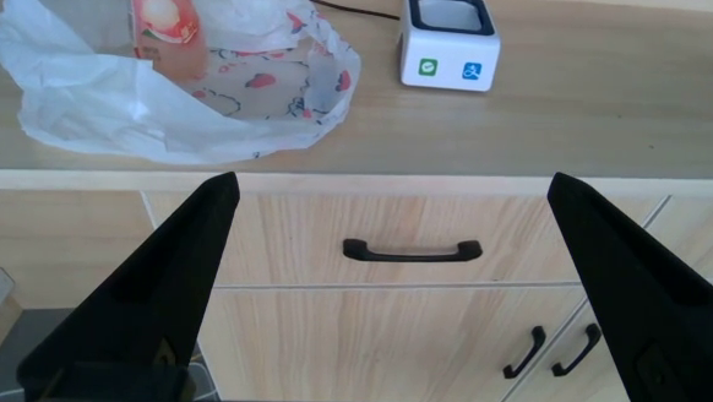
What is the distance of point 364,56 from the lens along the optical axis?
1.533 feet

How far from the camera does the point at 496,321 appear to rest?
1.576 ft

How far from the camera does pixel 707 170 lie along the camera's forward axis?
35.5cm

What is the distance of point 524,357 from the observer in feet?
1.81

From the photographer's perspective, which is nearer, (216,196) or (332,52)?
(216,196)

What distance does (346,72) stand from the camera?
1.208ft

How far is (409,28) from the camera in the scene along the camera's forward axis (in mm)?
398

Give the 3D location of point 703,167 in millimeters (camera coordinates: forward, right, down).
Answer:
(358, 318, -31)

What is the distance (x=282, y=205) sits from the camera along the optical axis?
13.18 inches

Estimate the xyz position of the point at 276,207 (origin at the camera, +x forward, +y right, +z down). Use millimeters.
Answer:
(337, -66, 6)

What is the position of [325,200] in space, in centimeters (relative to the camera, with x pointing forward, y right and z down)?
(33.3, -2.5, 0.0)

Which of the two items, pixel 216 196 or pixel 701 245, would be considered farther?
pixel 701 245

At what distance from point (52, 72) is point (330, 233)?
0.726 feet

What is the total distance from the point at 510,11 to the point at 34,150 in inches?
24.97

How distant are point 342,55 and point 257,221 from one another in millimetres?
179

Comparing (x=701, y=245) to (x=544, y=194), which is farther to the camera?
(x=701, y=245)

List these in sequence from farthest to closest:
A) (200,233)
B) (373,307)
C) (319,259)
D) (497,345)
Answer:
1. (497,345)
2. (373,307)
3. (319,259)
4. (200,233)

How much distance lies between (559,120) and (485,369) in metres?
0.37

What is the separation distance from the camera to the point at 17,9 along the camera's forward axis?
10.66 inches

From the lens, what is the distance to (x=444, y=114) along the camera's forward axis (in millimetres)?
390

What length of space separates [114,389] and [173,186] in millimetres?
274

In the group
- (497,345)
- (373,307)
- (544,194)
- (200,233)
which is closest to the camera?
(200,233)

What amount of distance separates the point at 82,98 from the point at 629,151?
432mm
